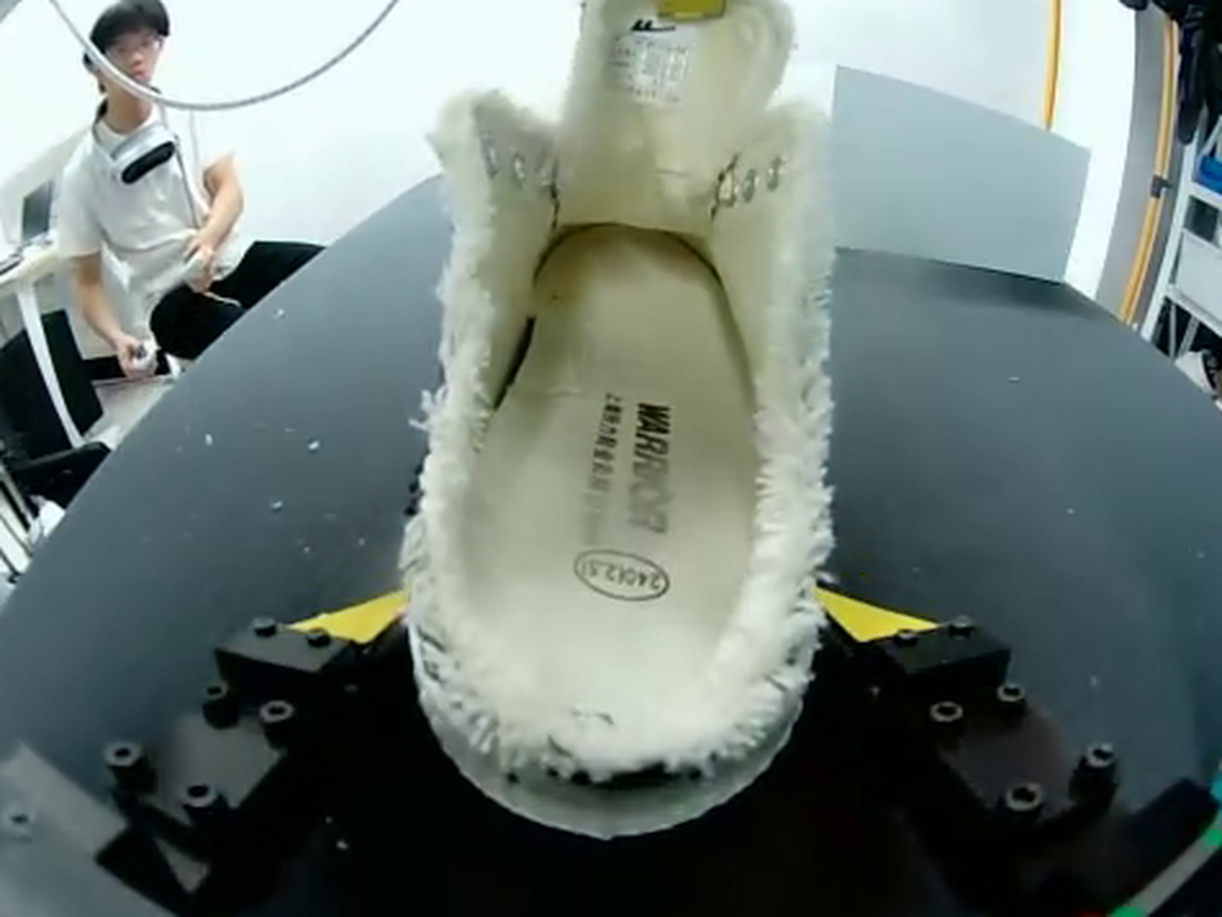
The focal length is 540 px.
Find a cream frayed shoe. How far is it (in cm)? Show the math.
Position in the image: (617, 548)
Edge pixels: (442, 387), (831, 416)
Size in the image = sqrt((831 - 442)^2 + (416 - 387)^2) = 390 px
Actual size ≈ 6.9 cm
Depth = focal length * actual size / size in the image = 540 * 6.9 / 390 = 9.6 cm
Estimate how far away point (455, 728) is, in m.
0.061
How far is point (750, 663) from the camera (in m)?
0.064
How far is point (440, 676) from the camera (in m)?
0.064
